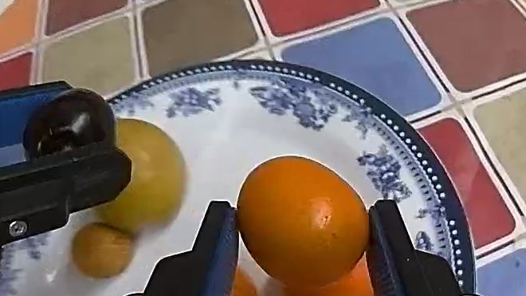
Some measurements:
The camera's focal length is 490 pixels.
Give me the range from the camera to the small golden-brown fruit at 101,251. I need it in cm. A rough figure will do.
19 centimeters.

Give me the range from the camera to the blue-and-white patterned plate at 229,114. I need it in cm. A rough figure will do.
24 centimeters.

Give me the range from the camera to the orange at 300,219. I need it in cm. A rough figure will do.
11 centimeters.

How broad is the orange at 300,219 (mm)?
33 millimeters.

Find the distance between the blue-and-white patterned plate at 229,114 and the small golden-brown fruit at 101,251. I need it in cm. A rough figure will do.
9 centimeters.

